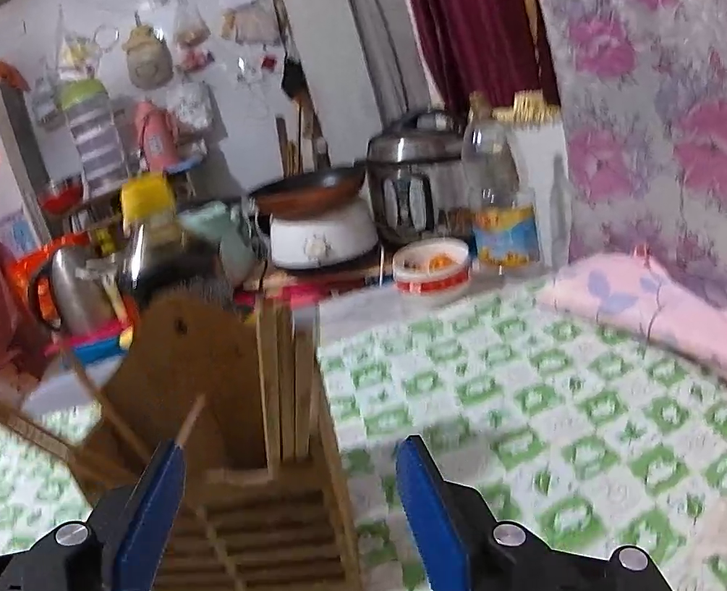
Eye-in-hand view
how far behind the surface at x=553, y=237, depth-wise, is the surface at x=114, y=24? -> about 106 cm
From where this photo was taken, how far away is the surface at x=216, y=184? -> about 227 cm
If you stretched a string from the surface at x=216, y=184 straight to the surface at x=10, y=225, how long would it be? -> about 119 cm
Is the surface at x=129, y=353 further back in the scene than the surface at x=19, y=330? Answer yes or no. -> no
